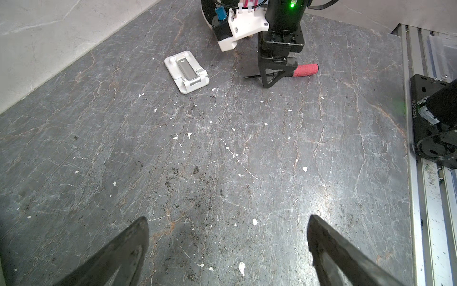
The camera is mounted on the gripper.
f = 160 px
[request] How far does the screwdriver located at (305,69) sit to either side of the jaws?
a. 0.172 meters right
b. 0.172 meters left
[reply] a. 0.172 meters right
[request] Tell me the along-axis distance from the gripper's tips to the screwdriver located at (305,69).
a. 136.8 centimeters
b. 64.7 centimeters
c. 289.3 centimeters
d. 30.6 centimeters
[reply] d. 30.6 centimeters
